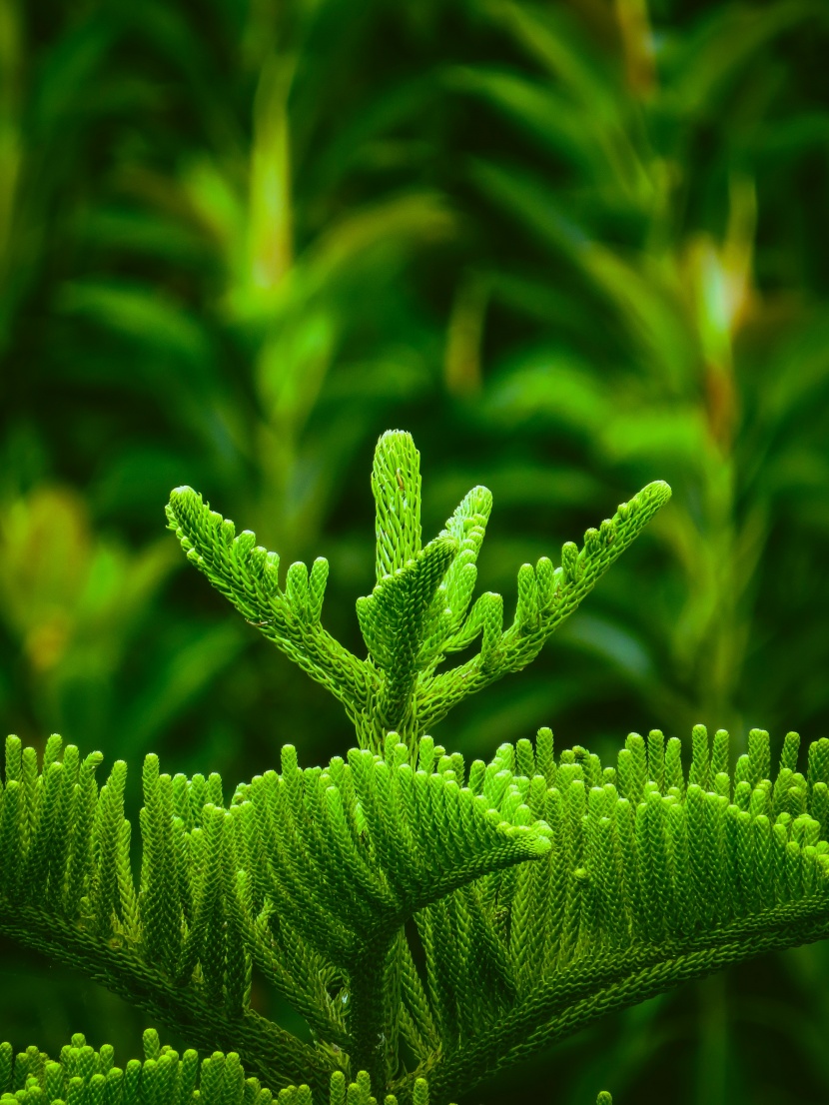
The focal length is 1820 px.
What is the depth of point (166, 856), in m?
0.45
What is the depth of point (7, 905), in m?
0.44
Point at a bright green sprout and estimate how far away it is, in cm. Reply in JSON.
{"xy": [406, 599], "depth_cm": 43.5}
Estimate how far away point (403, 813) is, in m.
0.41
